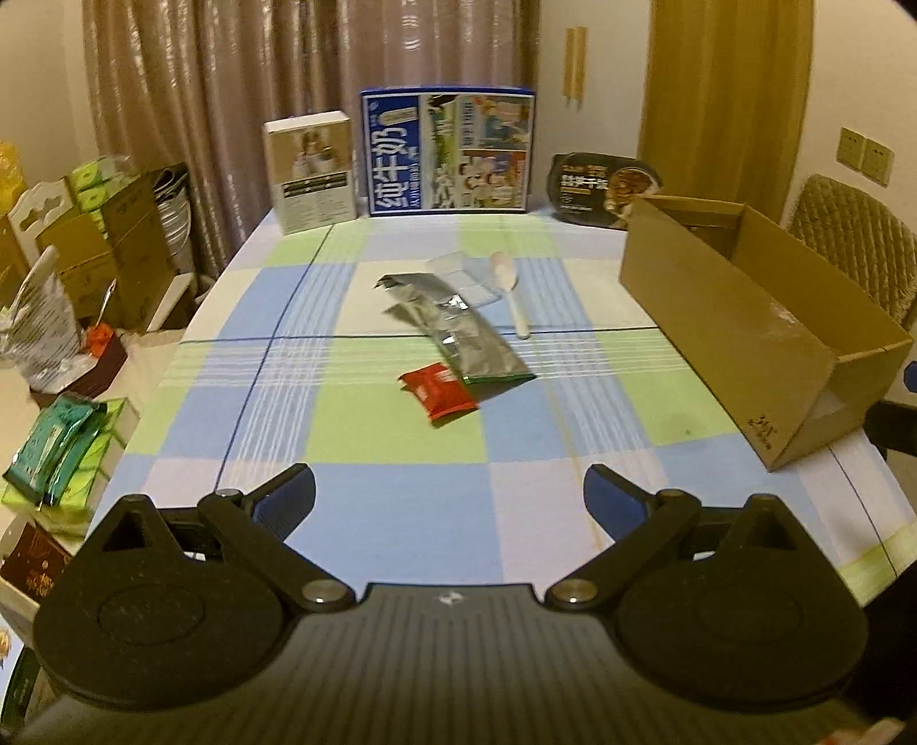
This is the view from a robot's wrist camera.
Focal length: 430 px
Where in the image can you see a silver foil pouch? (459, 330)
Camera-to-open cardboard box near (740, 321) range? around 32.4 centimeters
Point to the black meal tray. (602, 184)
At which pixel can you see a small beige box, and how far away, in centimeters? (310, 172), 60.8 centimeters
